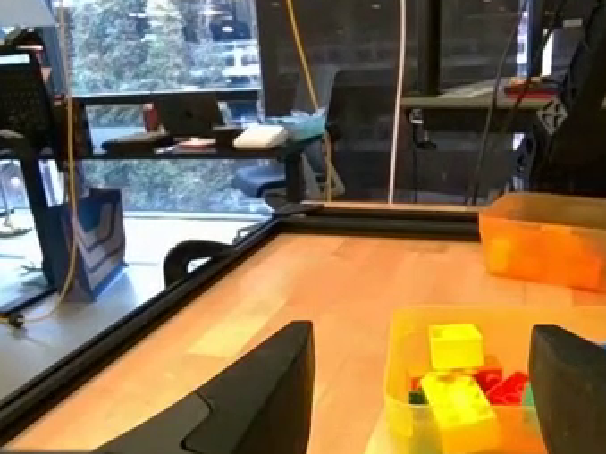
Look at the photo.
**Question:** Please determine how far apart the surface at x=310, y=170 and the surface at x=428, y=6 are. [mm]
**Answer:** 1563 millimeters

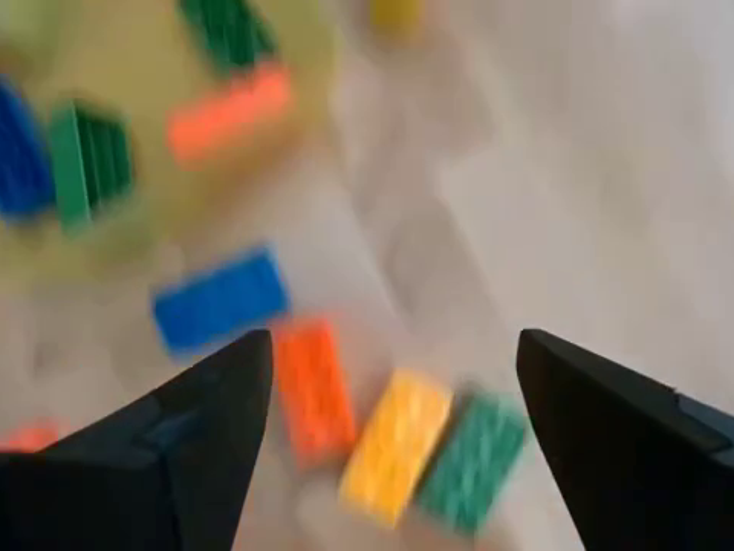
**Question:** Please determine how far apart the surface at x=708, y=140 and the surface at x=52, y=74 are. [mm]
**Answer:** 368 millimeters

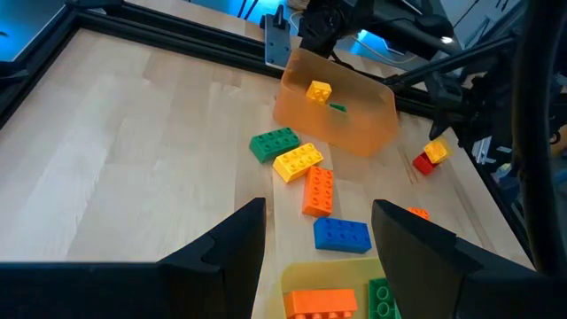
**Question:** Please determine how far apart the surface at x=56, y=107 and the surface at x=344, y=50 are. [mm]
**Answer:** 567 millimeters

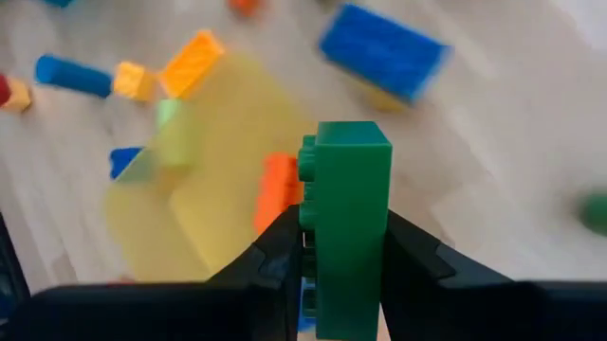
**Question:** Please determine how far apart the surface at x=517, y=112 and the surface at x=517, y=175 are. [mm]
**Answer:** 44 millimeters

